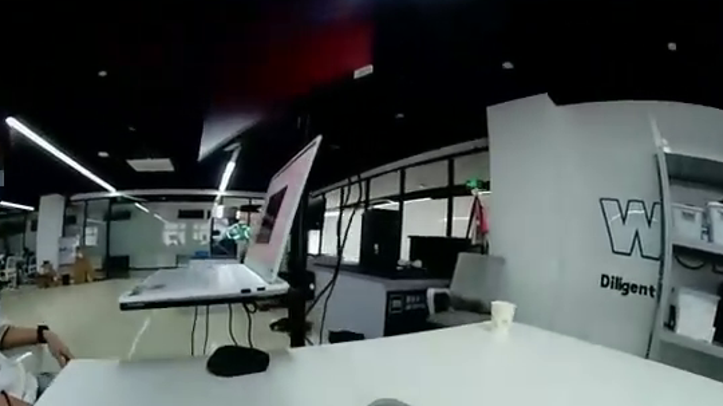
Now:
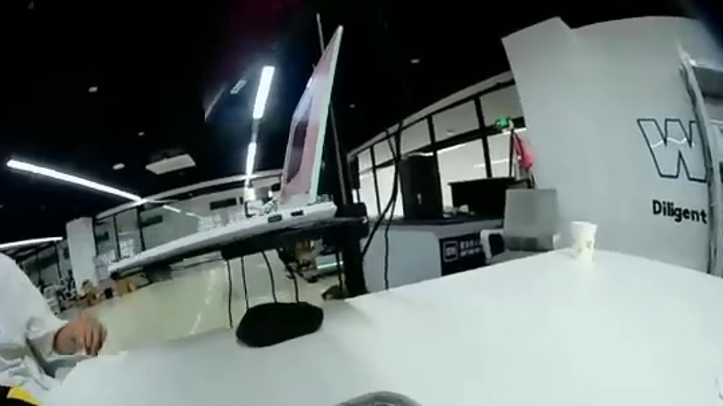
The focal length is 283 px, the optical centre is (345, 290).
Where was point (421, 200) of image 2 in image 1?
[377, 250]
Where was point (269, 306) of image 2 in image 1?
[230, 348]
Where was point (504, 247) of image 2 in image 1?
[448, 305]
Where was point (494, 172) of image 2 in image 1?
[454, 230]
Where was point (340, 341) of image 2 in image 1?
[278, 382]
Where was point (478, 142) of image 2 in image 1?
[444, 201]
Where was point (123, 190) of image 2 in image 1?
[101, 179]
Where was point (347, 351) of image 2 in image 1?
[282, 390]
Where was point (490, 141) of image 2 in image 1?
[455, 201]
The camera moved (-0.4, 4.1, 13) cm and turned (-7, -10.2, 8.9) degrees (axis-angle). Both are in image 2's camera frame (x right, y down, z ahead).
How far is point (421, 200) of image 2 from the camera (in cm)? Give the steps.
Match in image 1: (377, 250)
Lens distortion: small
Without the rotation = (377, 250) rotated by (7, 10.2, -8.9) degrees = (421, 203)
Disparity in y = 203 - 200 = 3 px, too small to triangulate
Depth: about 252.5 cm
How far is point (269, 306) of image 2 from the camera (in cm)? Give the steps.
Match in image 1: (230, 348)
Lens distortion: too large to triangulate
Depth: about 33.4 cm
